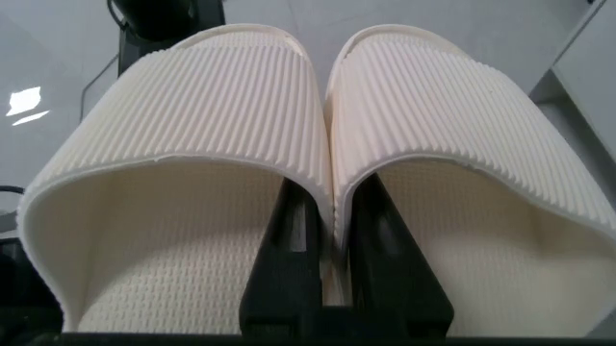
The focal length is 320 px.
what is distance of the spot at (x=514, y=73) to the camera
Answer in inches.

About 29 in

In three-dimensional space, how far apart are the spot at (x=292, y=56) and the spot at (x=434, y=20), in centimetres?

About 84 cm

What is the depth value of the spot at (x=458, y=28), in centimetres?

About 80 cm

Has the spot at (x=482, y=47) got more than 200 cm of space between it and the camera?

No

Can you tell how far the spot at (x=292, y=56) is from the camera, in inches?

About 6 in

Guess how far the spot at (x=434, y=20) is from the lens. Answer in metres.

About 0.82 m

